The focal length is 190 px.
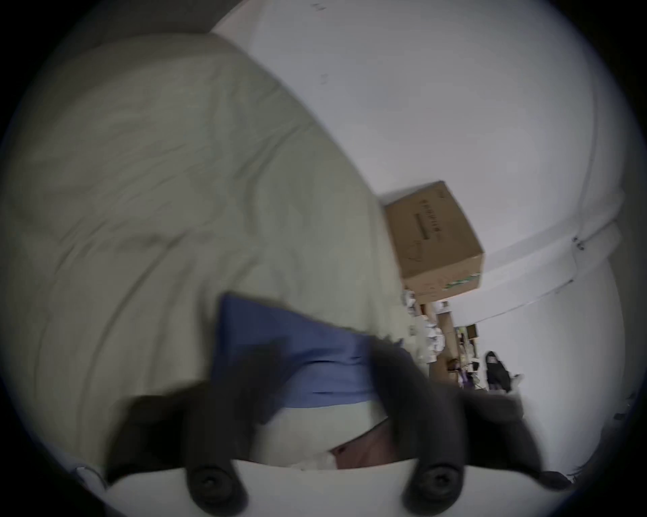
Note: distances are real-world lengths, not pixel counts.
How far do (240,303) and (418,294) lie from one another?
3.936ft

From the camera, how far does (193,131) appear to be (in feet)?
0.644

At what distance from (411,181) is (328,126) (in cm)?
65.0

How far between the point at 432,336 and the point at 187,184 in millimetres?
1209

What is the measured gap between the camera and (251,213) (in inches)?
10.09

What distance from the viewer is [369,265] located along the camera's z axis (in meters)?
0.593

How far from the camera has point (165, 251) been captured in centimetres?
14.4

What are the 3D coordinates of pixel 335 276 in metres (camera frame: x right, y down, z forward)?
(0.024, 0.035, 0.394)

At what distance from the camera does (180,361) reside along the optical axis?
0.121m

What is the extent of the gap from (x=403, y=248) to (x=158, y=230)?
113.4 cm

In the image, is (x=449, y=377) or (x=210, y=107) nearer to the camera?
(x=210, y=107)

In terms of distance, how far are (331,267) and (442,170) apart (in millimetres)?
1160

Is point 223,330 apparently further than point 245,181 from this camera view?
No

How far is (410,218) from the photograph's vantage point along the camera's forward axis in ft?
3.729

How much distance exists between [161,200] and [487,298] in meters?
3.568

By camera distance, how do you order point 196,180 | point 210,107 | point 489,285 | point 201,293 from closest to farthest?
point 201,293
point 196,180
point 210,107
point 489,285

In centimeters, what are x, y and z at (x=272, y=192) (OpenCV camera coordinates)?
(-8.9, -11.8, 31.3)

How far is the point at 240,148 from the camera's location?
274 millimetres

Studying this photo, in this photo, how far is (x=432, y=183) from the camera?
1.119 m

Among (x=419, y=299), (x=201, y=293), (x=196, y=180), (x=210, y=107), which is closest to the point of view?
(x=201, y=293)

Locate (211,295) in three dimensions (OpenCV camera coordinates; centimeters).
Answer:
(-11.5, 3.7, 17.3)

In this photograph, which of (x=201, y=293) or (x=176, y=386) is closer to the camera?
(x=176, y=386)

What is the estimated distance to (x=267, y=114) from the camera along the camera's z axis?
1.261 ft
